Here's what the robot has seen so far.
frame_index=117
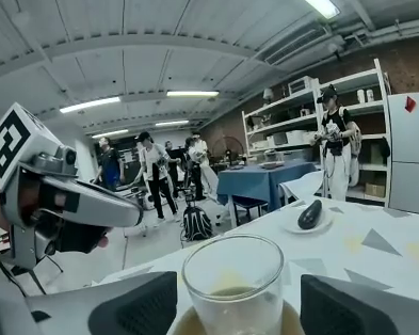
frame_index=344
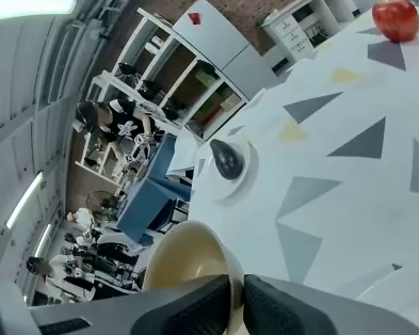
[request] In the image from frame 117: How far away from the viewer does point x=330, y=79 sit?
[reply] about 2.35 m
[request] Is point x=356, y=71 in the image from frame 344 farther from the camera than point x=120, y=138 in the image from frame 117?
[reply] nope
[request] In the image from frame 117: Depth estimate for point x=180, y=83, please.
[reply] about 3.98 m
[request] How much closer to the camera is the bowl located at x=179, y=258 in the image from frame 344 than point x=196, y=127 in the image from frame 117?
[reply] 6.51 m
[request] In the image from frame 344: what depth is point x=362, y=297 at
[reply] about 0.06 m
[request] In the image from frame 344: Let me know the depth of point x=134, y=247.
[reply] about 1.91 m
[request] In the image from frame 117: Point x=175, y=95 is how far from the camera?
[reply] about 3.92 m
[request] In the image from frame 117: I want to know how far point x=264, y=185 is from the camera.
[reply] about 1.16 m
